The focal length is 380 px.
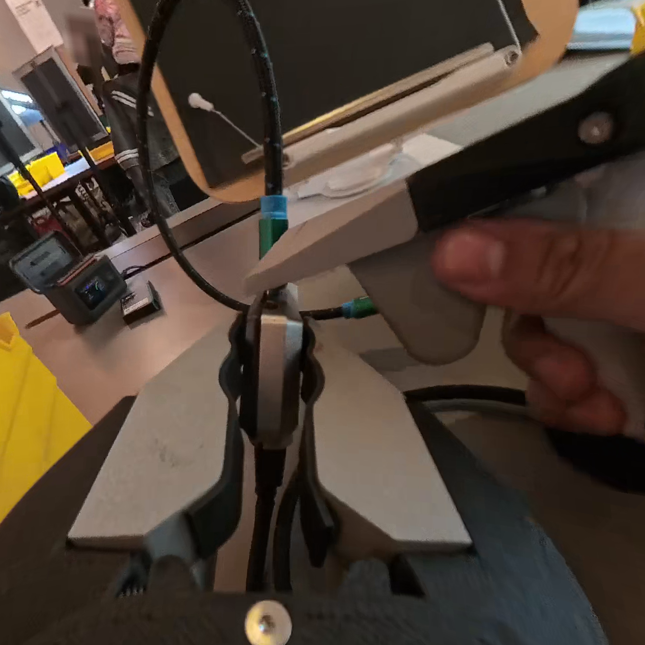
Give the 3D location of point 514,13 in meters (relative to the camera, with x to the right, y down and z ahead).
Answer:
(0.147, -0.241, 0.353)

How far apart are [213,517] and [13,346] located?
20.6 centimetres

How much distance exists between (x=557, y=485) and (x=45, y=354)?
18.03 inches

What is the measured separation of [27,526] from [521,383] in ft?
0.702

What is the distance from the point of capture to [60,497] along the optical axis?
6.2 cm

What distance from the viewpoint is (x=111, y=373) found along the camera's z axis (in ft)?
1.049

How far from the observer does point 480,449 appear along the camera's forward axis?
185mm

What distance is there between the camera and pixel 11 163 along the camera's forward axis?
150.9 cm

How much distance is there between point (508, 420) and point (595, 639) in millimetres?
150

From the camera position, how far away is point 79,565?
5.2cm

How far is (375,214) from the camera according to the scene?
0.366ft

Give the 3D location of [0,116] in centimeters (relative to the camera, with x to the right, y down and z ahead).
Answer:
(-129.5, -82.1, 145.8)

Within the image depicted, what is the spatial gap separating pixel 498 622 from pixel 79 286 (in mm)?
455

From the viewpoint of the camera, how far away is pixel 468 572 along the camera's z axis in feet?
0.195

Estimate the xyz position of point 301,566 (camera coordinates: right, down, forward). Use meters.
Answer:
(-0.010, 0.108, 0.159)

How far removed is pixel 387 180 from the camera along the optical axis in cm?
45.9

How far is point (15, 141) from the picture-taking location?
150.6 cm
